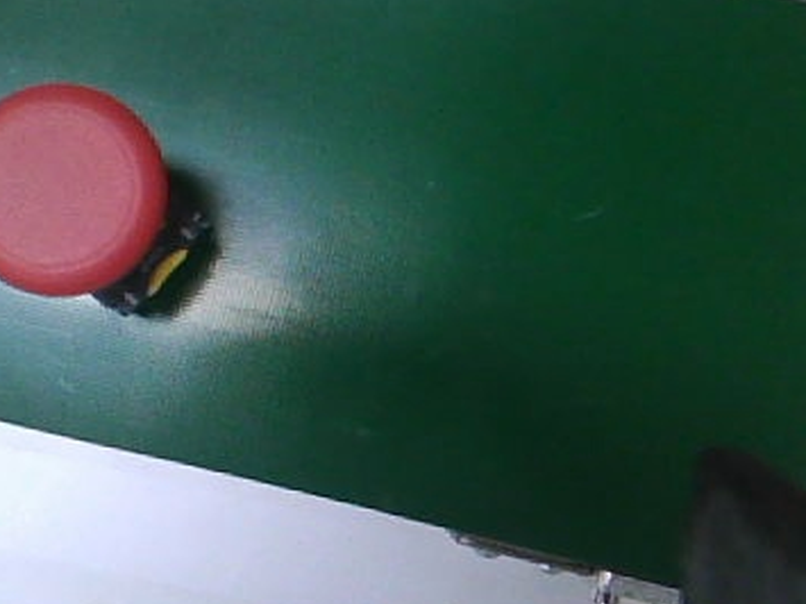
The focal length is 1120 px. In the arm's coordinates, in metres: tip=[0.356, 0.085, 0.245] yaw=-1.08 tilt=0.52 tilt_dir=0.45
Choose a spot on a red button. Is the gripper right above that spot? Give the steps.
Red button: at (60, 182)
Going straight down, the gripper lands at: (318, 483)
Error right in the image ≈ -0.044 m
Error up in the image ≈ 0.055 m
Image right, in the arm's axes = (cos(yaw), sin(yaw)) = (cos(-1.08), sin(-1.08)) = (0.471, -0.882)
Image up, in the arm's axes = (-sin(yaw), cos(yaw)) = (0.882, 0.471)
Move = error right × image right + error up × image up = -0.044 × (0.471, -0.882) + 0.055 × (0.882, 0.471) = (0.028, 0.065) m
Goal = tip + move = (0.356, 0.085) + (0.028, 0.065) = (0.384, 0.150) m
Length of the move = √(0.028² + 0.065²) = 0.071 m
Lined up (within 0.02 m)? 0.071 ≥ 0.02, so no
